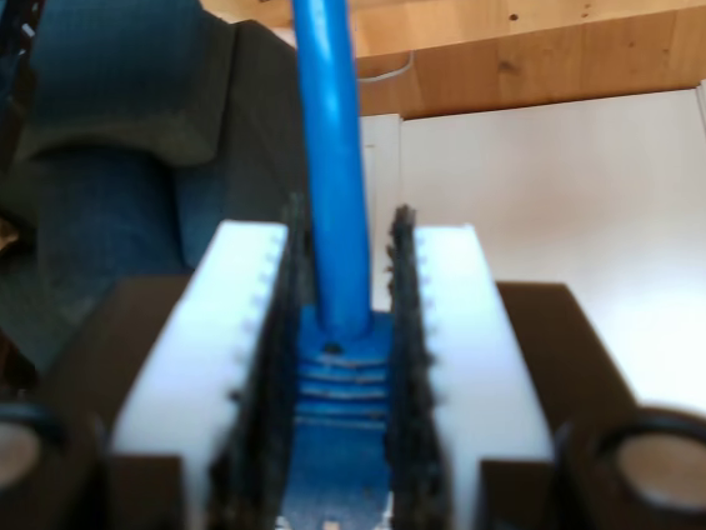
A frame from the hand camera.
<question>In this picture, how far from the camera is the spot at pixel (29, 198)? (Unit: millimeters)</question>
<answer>about 1058 millimetres</answer>
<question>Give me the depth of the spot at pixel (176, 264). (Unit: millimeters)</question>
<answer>about 1089 millimetres</answer>
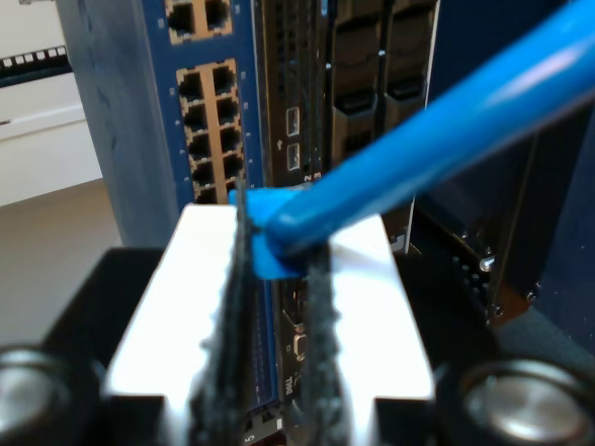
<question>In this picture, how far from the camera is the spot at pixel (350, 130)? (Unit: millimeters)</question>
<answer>about 287 millimetres</answer>
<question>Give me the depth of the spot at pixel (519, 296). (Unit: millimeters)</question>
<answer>about 468 millimetres</answer>
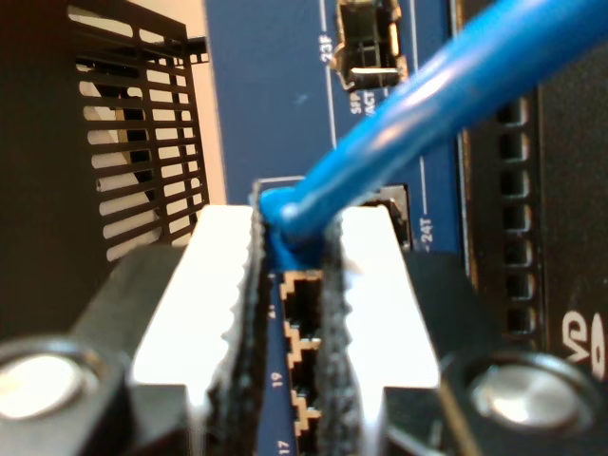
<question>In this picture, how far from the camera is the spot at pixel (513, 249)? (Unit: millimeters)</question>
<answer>about 105 millimetres</answer>
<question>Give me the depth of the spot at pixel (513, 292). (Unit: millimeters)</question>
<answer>about 107 millimetres</answer>
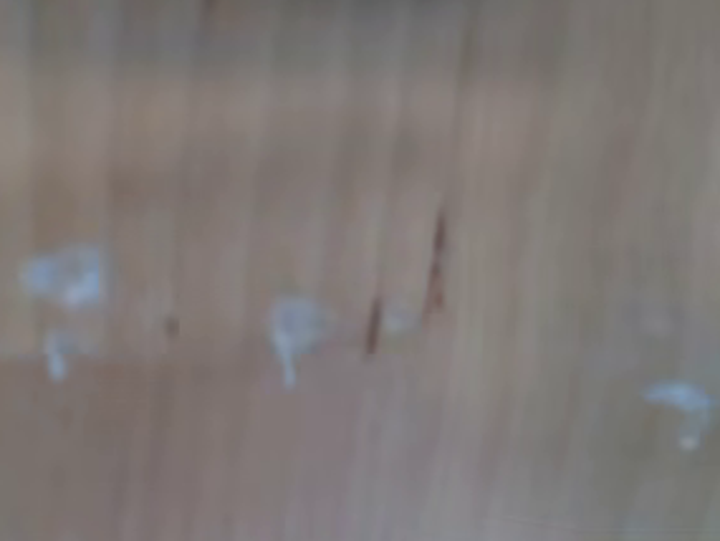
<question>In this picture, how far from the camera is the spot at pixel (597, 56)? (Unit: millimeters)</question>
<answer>about 146 millimetres</answer>
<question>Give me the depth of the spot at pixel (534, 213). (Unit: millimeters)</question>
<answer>about 154 millimetres</answer>
